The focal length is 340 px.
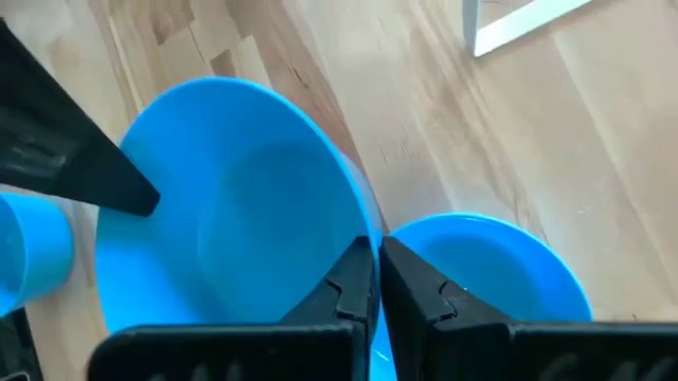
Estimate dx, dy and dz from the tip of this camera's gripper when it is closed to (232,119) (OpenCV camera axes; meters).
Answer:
(-0.057, -0.049, 0.033)

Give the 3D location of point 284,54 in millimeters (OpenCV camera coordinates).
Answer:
(-47, -105, 264)

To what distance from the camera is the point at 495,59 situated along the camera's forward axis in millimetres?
215

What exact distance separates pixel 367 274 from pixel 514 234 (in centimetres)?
13.2

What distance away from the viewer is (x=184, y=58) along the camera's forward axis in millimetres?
295

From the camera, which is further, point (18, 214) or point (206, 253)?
point (18, 214)

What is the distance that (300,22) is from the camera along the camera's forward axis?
10.20 inches

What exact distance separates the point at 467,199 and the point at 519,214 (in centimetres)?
3.1

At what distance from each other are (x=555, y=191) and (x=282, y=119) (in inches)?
6.52

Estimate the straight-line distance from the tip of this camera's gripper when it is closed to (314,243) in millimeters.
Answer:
49

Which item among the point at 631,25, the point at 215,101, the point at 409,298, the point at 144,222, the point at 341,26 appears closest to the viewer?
the point at 409,298

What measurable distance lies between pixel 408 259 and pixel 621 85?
0.623 ft

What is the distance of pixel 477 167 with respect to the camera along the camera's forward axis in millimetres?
221

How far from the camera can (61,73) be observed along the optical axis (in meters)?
0.35

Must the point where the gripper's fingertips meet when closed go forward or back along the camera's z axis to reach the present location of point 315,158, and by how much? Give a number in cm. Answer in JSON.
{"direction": "forward", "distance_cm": 3.8}

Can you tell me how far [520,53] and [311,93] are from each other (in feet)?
0.46

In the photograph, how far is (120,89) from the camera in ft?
1.05

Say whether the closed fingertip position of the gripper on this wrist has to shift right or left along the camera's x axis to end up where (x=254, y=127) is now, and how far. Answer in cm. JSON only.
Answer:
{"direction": "left", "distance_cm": 4.9}

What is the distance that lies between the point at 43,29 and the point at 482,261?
18.26 inches

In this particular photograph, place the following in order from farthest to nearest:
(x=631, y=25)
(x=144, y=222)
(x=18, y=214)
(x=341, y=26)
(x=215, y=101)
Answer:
(x=18, y=214), (x=341, y=26), (x=631, y=25), (x=144, y=222), (x=215, y=101)

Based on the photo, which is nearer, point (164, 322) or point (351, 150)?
point (164, 322)

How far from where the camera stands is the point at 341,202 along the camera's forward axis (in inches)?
5.64

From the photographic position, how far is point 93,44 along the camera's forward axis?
0.33m

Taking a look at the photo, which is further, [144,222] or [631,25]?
[631,25]

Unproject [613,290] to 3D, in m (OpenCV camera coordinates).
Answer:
(0.151, 0.055, 0.198)

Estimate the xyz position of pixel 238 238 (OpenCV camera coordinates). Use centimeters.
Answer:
(-5.0, 2.1, 16.4)

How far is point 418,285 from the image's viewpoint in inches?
2.94
